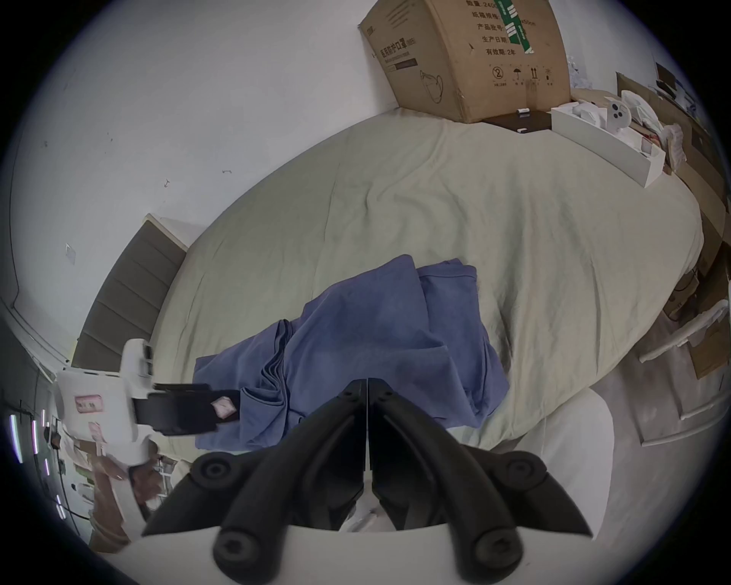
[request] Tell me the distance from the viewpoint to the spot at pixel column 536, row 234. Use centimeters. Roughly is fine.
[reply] 20 cm
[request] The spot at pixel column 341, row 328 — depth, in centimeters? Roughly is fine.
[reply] 22 cm
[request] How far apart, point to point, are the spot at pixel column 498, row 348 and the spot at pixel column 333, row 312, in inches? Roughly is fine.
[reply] 7 in
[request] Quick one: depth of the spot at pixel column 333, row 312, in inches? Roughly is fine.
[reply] 9 in
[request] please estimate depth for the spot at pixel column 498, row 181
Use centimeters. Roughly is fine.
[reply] 27 cm
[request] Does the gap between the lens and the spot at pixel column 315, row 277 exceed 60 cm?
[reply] no
